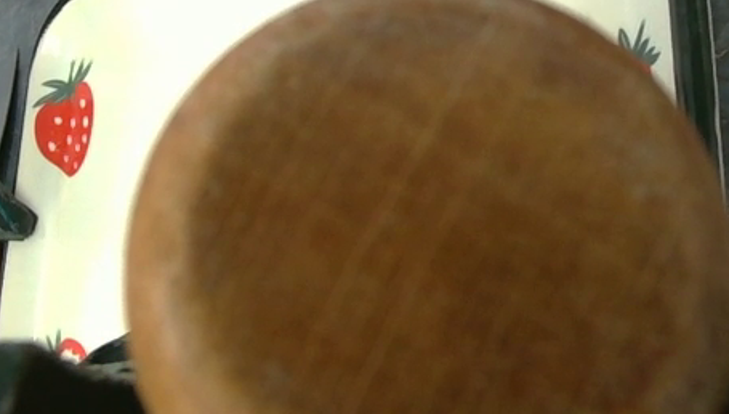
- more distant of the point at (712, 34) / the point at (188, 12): The point at (188, 12)
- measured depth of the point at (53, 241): 36.0 centimetres
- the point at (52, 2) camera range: 43.4 centimetres
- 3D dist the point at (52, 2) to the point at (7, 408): 46.1 centimetres
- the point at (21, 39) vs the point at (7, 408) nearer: The point at (7, 408)
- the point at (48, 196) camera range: 37.3 centimetres
